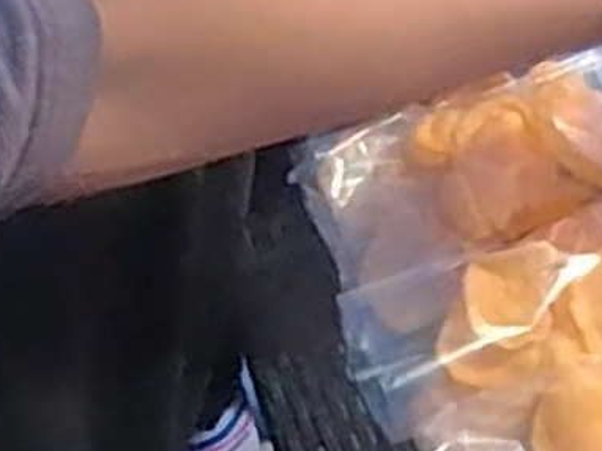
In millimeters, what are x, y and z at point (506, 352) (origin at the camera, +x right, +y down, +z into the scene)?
(105, 65, 594)

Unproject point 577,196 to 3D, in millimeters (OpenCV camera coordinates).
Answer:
(149, -16, 626)

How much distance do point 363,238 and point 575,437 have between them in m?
0.162

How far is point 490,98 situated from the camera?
65.6 cm

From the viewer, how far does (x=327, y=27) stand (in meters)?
0.406

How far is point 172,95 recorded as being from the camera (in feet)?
1.299

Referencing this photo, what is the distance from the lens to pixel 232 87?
0.406 m

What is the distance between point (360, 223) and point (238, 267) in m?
0.070

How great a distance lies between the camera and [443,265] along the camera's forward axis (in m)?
0.607

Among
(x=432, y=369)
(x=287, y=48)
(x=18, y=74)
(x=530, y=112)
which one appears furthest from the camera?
(x=530, y=112)

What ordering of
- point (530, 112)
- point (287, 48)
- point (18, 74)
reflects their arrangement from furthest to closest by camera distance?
1. point (530, 112)
2. point (287, 48)
3. point (18, 74)

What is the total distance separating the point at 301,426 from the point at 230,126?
10.73 inches

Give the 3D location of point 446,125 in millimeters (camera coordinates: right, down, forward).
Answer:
(80, -55, 645)

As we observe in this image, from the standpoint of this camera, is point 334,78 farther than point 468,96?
No

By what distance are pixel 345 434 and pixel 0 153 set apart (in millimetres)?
346

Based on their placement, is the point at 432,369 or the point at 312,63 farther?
the point at 432,369

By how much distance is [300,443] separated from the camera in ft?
2.115

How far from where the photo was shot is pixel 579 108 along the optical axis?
0.649 meters

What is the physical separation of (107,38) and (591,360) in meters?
0.328

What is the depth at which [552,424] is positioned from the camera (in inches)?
22.63

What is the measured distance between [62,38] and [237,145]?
0.080 metres

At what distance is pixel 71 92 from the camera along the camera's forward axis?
1.208ft

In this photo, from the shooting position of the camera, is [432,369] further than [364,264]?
No
